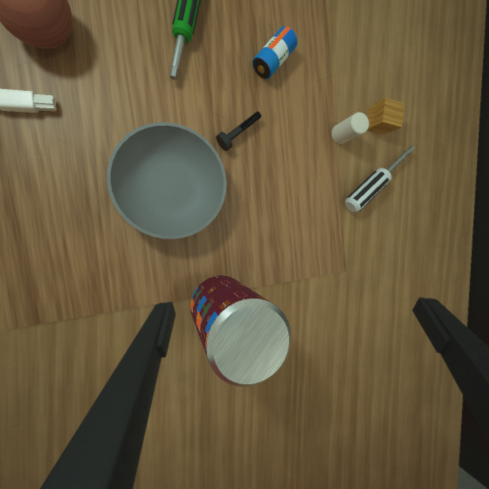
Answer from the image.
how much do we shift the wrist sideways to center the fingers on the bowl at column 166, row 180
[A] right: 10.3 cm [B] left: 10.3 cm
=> B
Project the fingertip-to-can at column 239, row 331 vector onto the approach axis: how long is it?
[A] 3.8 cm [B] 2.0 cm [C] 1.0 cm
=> A
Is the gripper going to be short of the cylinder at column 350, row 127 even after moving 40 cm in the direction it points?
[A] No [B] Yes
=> A
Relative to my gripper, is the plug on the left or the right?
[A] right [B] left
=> B
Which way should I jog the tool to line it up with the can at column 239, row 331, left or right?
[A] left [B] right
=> A
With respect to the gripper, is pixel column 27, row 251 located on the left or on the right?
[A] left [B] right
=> A
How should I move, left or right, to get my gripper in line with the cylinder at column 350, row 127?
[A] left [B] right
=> B
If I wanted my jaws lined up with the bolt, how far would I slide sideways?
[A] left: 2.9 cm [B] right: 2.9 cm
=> A
